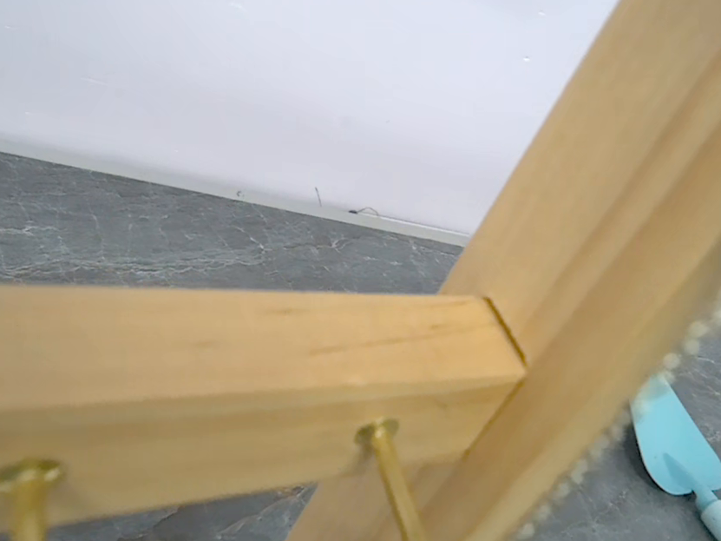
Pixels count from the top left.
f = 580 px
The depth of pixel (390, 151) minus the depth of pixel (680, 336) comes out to 0.39 meters.
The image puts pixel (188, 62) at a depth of 0.39 meters.
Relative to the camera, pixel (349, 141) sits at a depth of 0.44 meters.
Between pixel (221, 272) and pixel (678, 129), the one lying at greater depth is pixel (221, 272).
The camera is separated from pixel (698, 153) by 0.07 meters.
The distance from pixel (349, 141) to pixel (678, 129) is 0.38 meters.
